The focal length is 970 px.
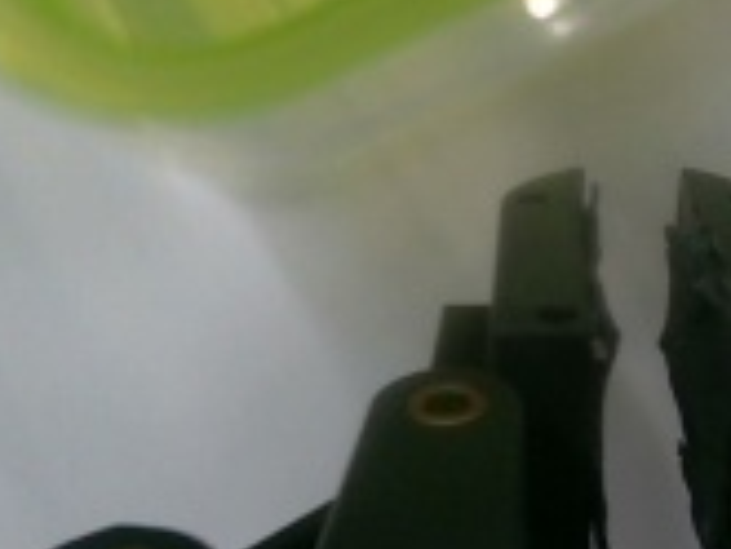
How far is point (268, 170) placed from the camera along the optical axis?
13.3 cm

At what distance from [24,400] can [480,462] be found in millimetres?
75

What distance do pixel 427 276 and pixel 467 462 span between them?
0.198 ft

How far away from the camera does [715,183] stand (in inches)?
3.65

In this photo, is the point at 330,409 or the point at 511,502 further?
the point at 330,409

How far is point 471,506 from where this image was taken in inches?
2.46

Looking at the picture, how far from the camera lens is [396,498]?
0.064m

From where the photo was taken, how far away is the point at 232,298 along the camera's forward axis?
12.7 centimetres

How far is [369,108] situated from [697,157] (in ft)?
0.152

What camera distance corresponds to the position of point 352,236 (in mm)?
128

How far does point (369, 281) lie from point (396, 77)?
0.031m

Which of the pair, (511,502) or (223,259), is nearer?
(511,502)

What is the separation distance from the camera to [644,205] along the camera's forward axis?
12.7cm

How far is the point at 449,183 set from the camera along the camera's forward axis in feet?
0.427

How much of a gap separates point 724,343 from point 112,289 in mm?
81

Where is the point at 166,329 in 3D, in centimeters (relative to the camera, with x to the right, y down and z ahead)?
(-2.4, 0.7, 12.6)

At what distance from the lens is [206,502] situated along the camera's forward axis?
0.118 m

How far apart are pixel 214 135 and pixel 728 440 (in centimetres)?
8.6

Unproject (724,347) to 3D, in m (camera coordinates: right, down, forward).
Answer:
(0.028, 0.006, 0.072)

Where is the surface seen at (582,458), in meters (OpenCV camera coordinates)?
(0.017, 0.014, 0.075)
